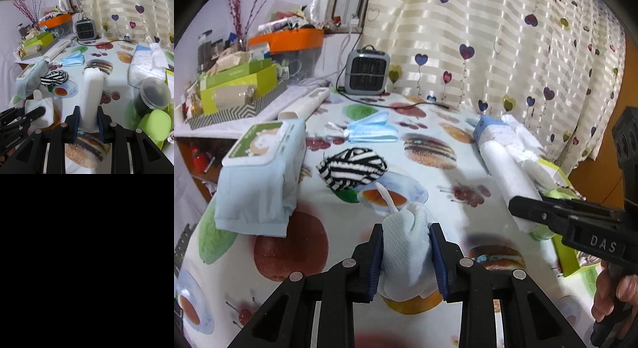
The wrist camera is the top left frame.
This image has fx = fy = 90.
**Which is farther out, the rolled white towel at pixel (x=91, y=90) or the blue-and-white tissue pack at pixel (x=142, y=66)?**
the blue-and-white tissue pack

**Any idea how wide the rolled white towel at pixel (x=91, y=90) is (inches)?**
1.1 in

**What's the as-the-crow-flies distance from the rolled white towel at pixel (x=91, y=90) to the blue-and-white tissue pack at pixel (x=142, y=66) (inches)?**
4.9 in

